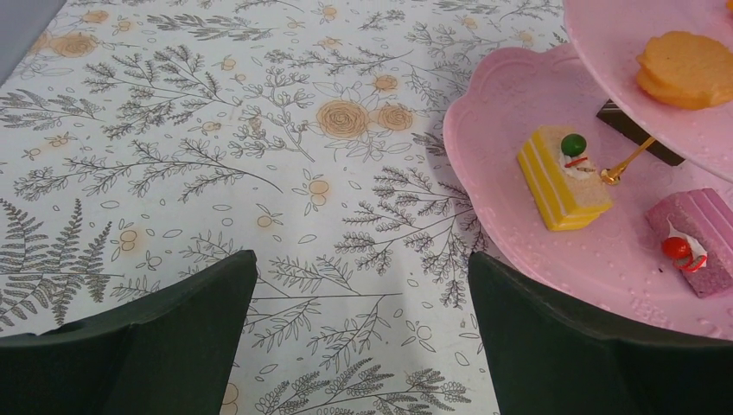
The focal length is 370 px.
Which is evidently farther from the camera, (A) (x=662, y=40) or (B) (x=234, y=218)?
(B) (x=234, y=218)

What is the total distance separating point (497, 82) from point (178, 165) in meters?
0.25

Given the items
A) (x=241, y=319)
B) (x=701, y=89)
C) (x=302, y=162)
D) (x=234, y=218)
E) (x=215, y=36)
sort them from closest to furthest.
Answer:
(x=241, y=319), (x=701, y=89), (x=234, y=218), (x=302, y=162), (x=215, y=36)

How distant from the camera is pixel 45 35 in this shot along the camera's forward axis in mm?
295

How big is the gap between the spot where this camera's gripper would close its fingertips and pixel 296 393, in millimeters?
88

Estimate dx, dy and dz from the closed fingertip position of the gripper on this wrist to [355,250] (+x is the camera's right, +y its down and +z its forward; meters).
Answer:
(-0.006, 0.005, 0.079)

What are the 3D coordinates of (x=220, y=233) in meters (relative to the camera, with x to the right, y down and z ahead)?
(-0.089, 0.013, 0.225)

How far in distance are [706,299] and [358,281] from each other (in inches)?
8.59

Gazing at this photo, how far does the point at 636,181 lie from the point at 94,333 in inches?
13.14

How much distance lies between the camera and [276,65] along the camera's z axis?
305 millimetres

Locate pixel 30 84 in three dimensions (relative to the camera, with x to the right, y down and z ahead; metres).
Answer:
(-0.245, -0.093, 0.268)

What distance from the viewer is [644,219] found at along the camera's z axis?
0.856ft

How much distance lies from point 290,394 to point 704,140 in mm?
219

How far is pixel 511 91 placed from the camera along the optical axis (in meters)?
0.31

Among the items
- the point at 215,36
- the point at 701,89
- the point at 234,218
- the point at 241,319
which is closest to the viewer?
the point at 241,319

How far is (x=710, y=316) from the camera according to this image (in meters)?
0.22

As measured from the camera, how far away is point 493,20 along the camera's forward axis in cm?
37.5

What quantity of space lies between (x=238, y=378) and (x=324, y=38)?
279 mm

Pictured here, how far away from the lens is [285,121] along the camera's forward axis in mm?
275

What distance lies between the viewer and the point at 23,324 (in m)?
0.19

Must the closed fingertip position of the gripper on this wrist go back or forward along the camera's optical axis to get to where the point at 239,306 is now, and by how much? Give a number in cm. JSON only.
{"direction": "back", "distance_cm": 1.8}

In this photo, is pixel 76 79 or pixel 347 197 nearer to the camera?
pixel 347 197

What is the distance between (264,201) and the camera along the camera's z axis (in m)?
0.24

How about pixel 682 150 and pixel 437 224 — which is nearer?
pixel 682 150

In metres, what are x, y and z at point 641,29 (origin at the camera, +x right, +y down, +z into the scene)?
(0.148, -0.099, 0.199)

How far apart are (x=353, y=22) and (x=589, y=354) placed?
347 mm

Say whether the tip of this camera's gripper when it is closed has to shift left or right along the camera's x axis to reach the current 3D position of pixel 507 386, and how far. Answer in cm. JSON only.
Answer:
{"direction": "right", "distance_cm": 4.4}
